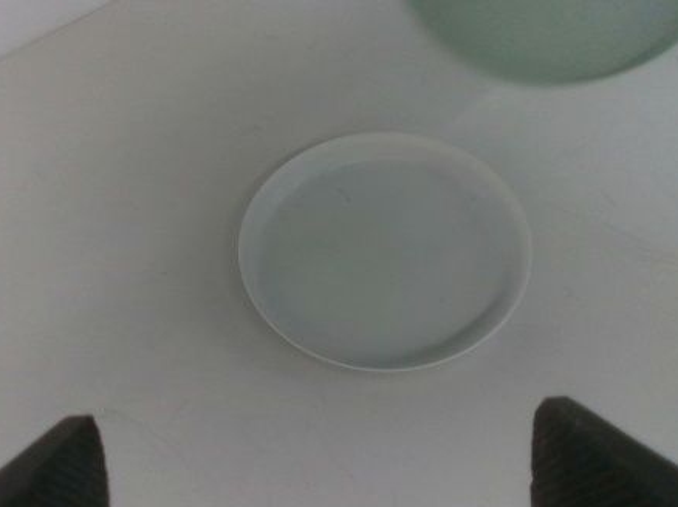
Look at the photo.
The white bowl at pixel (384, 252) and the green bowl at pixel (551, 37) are 16.1 cm apart.
